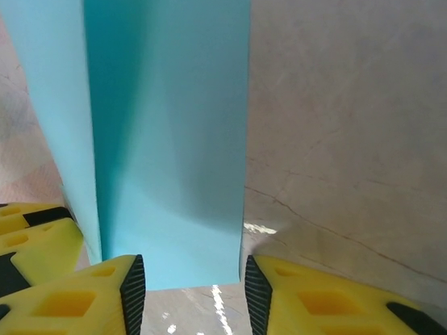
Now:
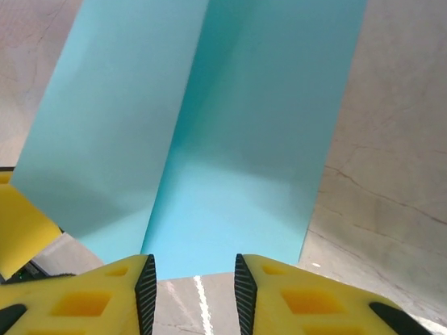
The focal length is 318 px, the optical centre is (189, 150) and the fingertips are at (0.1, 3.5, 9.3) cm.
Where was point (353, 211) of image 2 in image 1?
[295, 241]
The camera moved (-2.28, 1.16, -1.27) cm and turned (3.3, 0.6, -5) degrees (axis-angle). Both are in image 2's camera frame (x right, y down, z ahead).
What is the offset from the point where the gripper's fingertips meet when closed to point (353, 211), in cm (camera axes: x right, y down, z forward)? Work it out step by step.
Match in image 1: (295, 241)
Lens distortion: small
With the camera's turn undone = (295, 241) rotated by (-3.3, -0.6, 5) degrees = (284, 270)
Shift in x = 284 - 353 = -69 px
Pixels from centre = 284 - 189 = 95 px
Depth = (focal length × move right - pixels from centre × move ahead) / shift = (318 × (-2.28) - 95 × (-1.27)) / (-69) = (-725.04 - (-120.65)) / (-69) = -604.39 / (-69) = 8.8 cm
Right of the camera = (x - centre x) × depth / focal length = (353 - 189) × 8.8 / 318 = 4.5 cm
Down from the camera = (y - centre y) × depth / focal length = (211 - 150) × 8.8 / 318 = 1.7 cm
From the fingertips = (right, down, depth) - fingertips = (4.5, 1.7, 8.8) - (0.1, 3.5, 9.3) = (4.4, -1.8, -0.5) cm
If I closed now, would that point be between the fingertips? maybe
